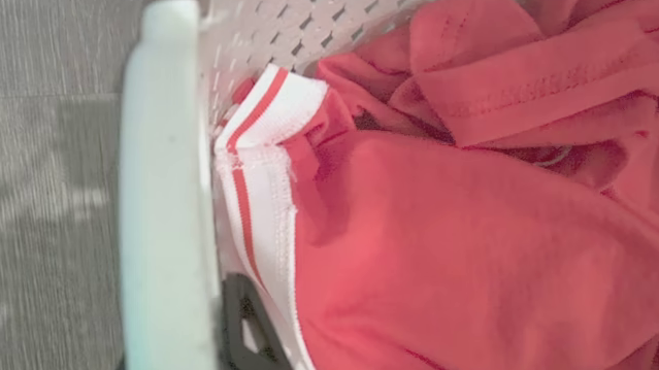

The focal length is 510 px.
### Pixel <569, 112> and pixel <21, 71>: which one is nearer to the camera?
pixel <569, 112>

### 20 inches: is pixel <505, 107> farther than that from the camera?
No

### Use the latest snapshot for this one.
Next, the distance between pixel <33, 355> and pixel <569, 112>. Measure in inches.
11.7

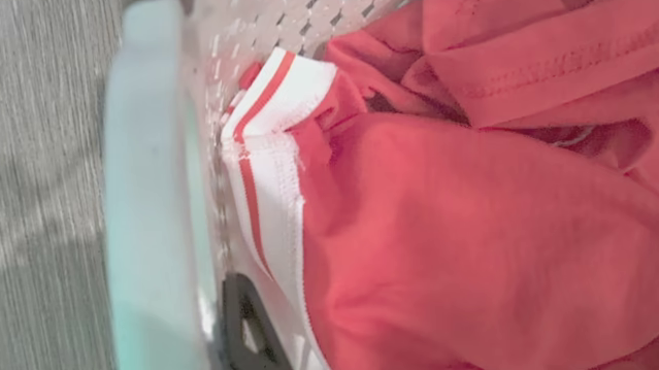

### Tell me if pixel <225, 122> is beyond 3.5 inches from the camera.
Yes

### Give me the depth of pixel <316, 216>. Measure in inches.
6.3

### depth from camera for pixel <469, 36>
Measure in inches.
7.0

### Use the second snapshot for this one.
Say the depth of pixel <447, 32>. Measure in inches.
6.9

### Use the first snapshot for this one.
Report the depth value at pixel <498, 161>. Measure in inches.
6.8

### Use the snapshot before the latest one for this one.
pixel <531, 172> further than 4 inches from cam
Yes

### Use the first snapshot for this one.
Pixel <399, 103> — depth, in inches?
7.0

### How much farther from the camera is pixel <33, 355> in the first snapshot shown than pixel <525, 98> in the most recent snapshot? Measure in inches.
4.0

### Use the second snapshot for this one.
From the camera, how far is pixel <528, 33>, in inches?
6.7

